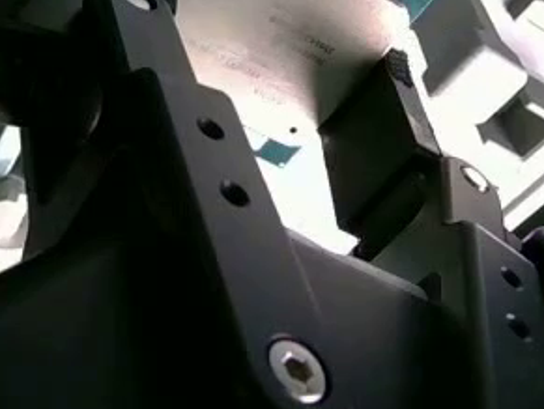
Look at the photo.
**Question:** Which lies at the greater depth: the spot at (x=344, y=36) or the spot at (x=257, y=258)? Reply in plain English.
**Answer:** The more distant is the spot at (x=344, y=36).

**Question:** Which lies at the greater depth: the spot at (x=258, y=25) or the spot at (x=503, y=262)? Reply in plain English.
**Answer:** The more distant is the spot at (x=258, y=25).

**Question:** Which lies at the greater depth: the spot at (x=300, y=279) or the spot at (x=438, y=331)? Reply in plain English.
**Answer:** The more distant is the spot at (x=438, y=331).

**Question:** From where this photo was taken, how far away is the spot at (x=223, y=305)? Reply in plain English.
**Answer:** The camera is 7.0 centimetres from the spot at (x=223, y=305).

